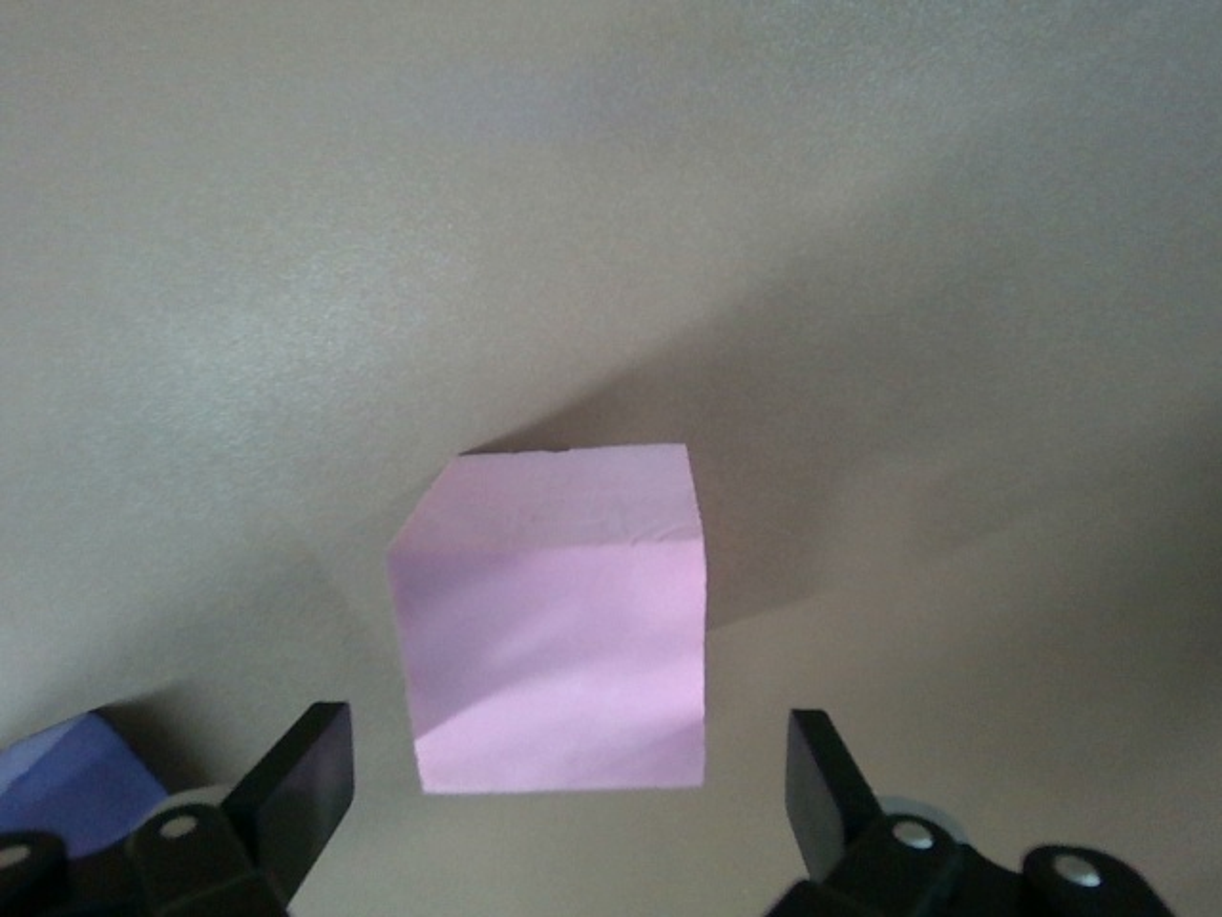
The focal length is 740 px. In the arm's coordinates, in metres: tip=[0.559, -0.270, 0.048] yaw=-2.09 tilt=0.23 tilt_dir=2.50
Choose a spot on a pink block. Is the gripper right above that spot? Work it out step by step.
Pink block: at (545, 568)
Going straight down, the gripper lands at: (570, 746)
Error right in the image ≈ -0.003 m
Error up in the image ≈ 0.048 m
Image right, in the arm's axes = (cos(yaw), sin(yaw)) = (cos(-2.09), sin(-2.09)) = (-0.496, -0.868)
Image up, in the arm's axes = (-sin(yaw), cos(yaw)) = (0.868, -0.496)
Move = error right × image right + error up × image up = -0.003 × (-0.496, -0.868) + 0.048 × (0.868, -0.496) = (0.043, -0.021) m
Target = tip + move = (0.559, -0.270) + (0.043, -0.021) = (0.602, -0.291) m
Distance to move = √(0.043² + (-0.021)²) = 0.048 m
Lined up (within 0.02 m)? 0.048 ≥ 0.02, so no
